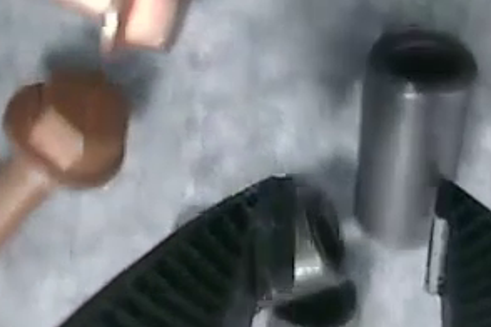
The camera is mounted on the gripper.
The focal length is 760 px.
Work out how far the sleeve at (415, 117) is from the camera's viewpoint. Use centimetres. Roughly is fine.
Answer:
12 centimetres.
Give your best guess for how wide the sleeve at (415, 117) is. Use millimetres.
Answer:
18 millimetres.
